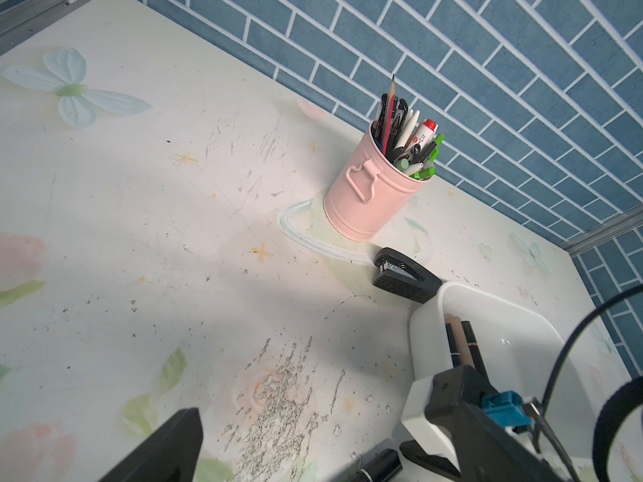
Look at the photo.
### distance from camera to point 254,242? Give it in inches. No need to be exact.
12

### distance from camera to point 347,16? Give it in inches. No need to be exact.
18

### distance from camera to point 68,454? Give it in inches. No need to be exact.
6

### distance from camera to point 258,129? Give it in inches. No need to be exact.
16

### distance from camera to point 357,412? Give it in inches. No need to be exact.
10

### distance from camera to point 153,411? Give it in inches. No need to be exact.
7

